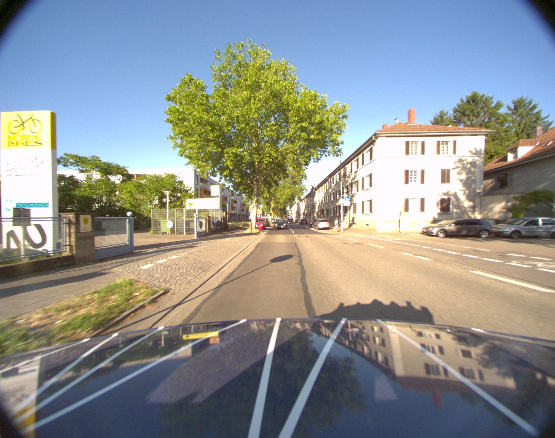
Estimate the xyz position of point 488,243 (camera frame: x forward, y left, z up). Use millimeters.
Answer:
(11882, -12826, -1339)

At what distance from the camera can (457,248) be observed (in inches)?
399

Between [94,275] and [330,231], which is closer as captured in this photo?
[94,275]

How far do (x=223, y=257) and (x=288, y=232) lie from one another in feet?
45.0

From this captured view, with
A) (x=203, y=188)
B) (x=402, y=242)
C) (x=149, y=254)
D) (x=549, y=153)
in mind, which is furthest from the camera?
(x=203, y=188)

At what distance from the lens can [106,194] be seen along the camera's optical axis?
2476 centimetres

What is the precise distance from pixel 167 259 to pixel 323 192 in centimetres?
4160

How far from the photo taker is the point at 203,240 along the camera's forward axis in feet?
43.3

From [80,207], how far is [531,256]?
38.9 metres

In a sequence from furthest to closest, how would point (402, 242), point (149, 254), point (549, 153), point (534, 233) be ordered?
point (549, 153) > point (534, 233) > point (402, 242) > point (149, 254)

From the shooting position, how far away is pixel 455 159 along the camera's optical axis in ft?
63.0

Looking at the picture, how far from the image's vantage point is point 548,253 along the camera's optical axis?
334 inches

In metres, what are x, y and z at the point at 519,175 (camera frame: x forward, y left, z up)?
(20.50, -25.34, 4.80)

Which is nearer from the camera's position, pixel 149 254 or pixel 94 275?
pixel 94 275

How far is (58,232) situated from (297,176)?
43.0 m

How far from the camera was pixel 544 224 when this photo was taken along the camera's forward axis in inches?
550

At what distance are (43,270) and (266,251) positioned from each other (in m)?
7.16

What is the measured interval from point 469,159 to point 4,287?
29951 millimetres

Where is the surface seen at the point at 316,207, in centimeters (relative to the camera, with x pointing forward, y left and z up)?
(5561, -1079, 404)

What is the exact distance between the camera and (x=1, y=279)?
4420mm

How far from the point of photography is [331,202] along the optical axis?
3791cm

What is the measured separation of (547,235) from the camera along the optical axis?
13.6 m

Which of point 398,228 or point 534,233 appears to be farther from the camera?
point 398,228
